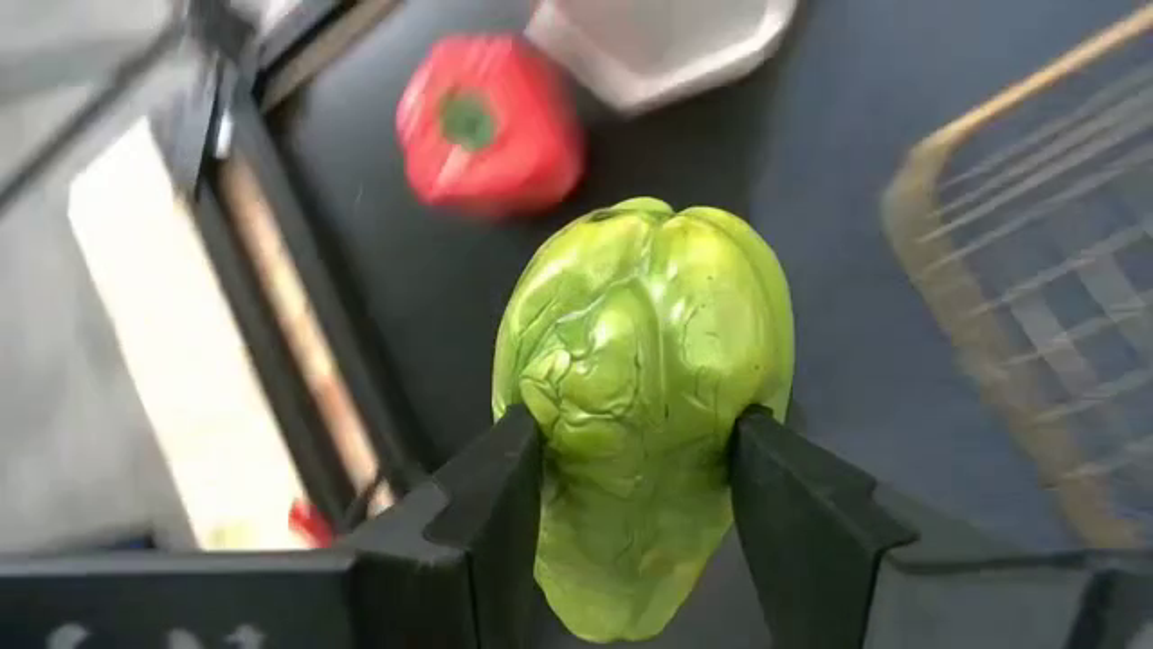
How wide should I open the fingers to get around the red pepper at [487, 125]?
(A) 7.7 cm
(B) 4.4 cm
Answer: (A)
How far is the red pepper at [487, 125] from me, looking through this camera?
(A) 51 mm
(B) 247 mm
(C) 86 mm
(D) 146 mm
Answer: (B)
